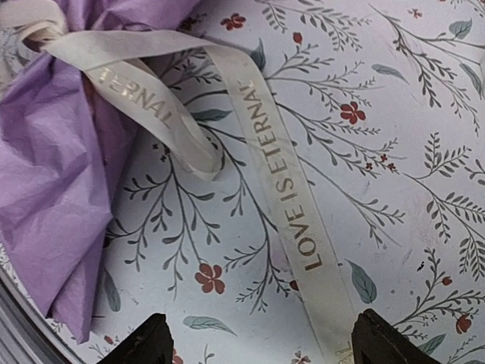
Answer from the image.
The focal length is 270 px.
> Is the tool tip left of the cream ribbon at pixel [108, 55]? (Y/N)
N
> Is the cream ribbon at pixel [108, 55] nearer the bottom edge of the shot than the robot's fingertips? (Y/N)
N.
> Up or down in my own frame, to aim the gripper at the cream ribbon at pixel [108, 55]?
It's up in the gripper's frame.
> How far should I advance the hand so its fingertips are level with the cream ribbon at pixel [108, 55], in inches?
2.7 inches in the pointing direction.
